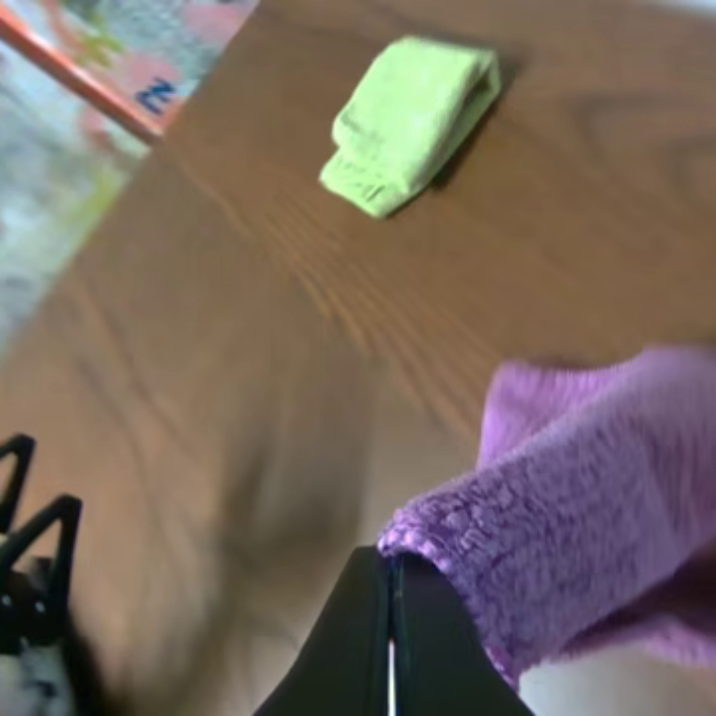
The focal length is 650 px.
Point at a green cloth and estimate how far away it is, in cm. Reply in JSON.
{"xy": [430, 88], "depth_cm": 52.6}
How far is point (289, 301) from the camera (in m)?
0.598
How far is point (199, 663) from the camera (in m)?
0.518
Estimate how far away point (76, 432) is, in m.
0.723
